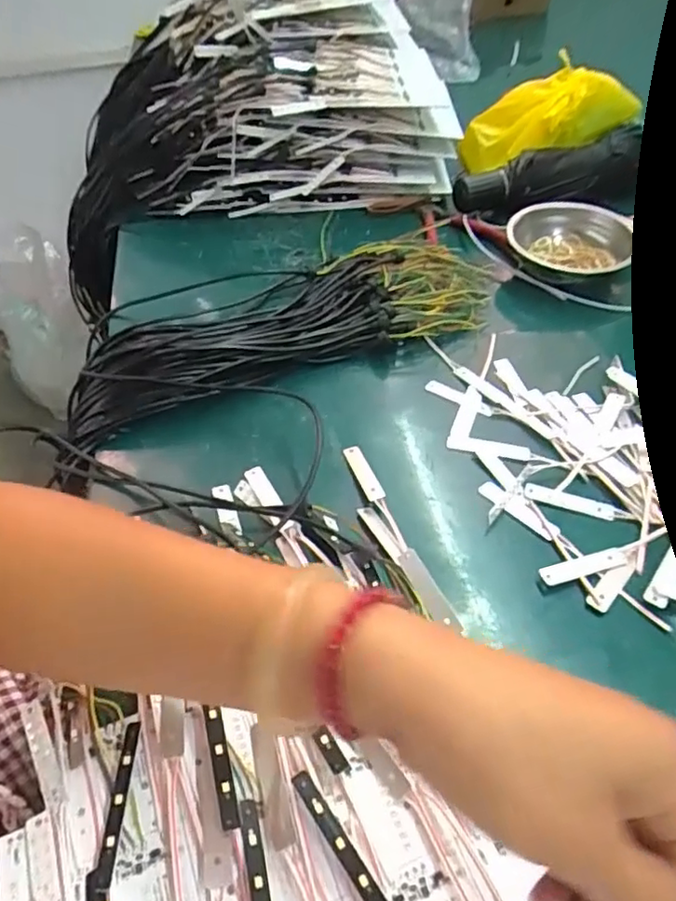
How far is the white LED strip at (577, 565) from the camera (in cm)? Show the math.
Edge pixels: (541, 580), (625, 553)
True size ≈ 5.6 cm
Size in pixels = √((625 − 541)² + (580 − 553)²) = 88 px
Focal length ≈ 620 px
Depth = focal length × true size ÷ size in pixels = 620 × 5.6 ÷ 88 = 39.5 cm
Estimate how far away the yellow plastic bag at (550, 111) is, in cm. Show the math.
Edge pixels: (462, 165), (634, 93)
True size ≈ 22.3 cm
Size in pixels = √((634 − 462)² + (165 − 93)²) = 186 px
Depth = focal length × true size ÷ size in pixels = 620 × 22.3 ÷ 186 = 74.3 cm
